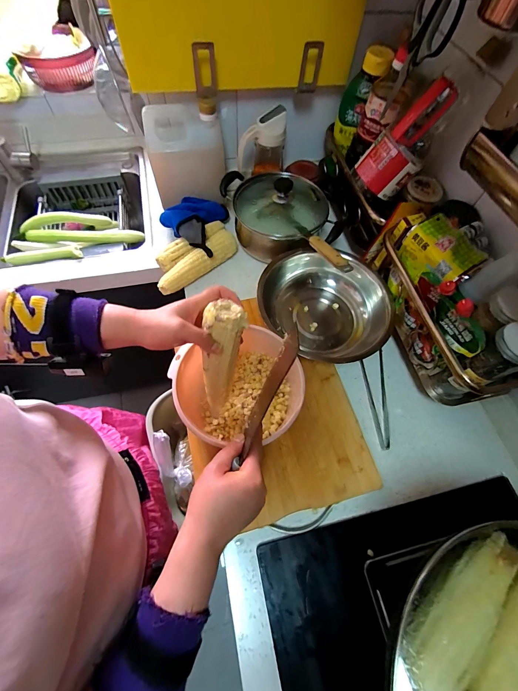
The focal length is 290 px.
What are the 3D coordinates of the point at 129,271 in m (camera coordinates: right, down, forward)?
(-0.304, -0.172, 0.669)

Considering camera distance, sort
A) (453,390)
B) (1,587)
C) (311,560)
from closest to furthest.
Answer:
(1,587) → (311,560) → (453,390)

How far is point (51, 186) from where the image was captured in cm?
84.4

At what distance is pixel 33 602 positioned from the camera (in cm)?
16.8

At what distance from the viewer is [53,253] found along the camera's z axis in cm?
67.4

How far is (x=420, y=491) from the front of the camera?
49.2 centimetres

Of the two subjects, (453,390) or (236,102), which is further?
(236,102)

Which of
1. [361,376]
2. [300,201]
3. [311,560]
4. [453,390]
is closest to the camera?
[311,560]

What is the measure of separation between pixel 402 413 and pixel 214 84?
0.755 meters

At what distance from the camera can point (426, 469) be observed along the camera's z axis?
0.505 meters

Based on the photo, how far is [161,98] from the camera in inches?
22.34

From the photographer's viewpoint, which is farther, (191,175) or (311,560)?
(191,175)

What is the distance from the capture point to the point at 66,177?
2.786 ft

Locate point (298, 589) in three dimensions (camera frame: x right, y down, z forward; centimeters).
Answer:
(5.8, 35.8, 41.9)

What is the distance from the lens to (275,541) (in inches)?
17.49

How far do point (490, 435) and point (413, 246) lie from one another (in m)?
0.371

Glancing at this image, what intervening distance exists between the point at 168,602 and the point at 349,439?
35.9 centimetres

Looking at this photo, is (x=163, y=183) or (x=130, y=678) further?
(x=163, y=183)

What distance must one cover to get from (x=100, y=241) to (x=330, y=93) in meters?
0.645

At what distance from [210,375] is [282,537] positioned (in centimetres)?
28.0

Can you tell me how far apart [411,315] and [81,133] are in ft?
3.469

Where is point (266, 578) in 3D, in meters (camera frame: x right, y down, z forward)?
(0.012, 0.342, 0.418)

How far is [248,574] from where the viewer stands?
429 mm
